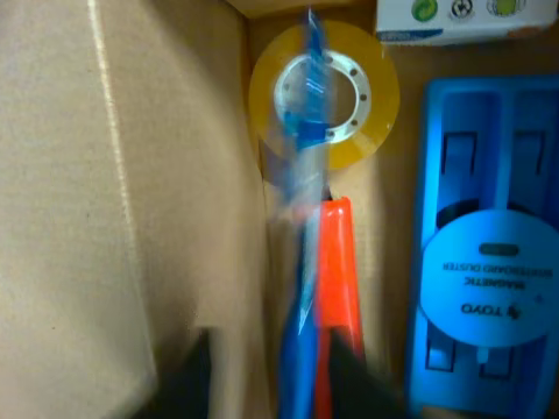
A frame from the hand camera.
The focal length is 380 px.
| finger-to-blue plastic case at (508, 149) gap | 10.5 cm |
| gripper-frame up/down to the tape roll at (355, 57) | 6.2 cm up |
| the tape roll at (355, 57) L-R distance from jaws | 3.0 cm right |
